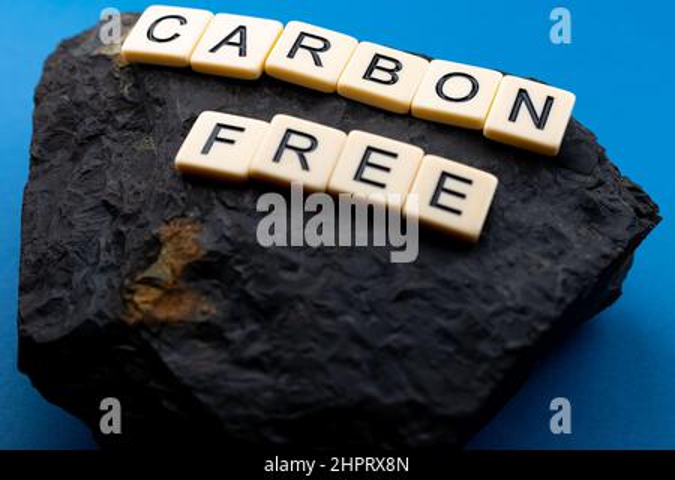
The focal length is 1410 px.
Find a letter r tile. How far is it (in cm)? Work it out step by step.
Pixel: (297, 153)
Endpoints: (254, 161), (342, 146)
Span in the image = sqrt((342 - 254)**2 + (161 - 146)**2) = 89 px
Actual span ~ 2.0 cm
Depth = focal length * actual span / span in the image = 1410 * 2.0 / 89 = 31.7 cm
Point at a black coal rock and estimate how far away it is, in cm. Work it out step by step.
Pixel: (290, 312)
Endpoints: (24, 249), (609, 303)
Span in the image = sqrt((609 - 24)**2 + (303 - 249)**2) = 587 px
Actual span ~ 13.2 cm
Depth = focal length * actual span / span in the image = 1410 * 13.2 / 587 = 31.7 cm
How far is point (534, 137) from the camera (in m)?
0.331
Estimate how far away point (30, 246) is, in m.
0.341
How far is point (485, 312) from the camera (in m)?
0.309
